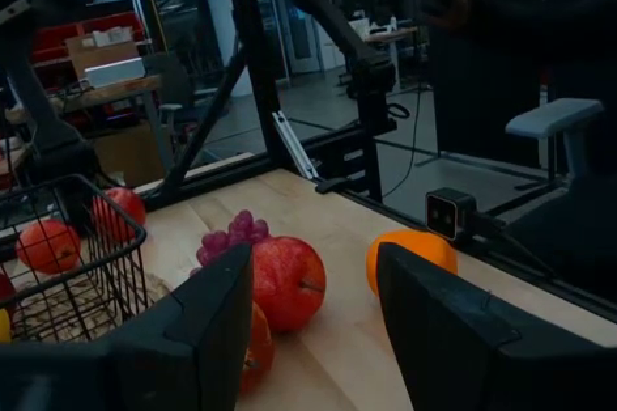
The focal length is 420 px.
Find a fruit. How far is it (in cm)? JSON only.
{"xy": [290, 280], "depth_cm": 35.7}
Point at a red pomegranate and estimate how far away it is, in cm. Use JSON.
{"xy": [50, 241], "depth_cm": 57.2}
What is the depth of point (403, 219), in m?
0.536
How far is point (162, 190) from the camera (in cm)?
77.0
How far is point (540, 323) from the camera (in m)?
0.066
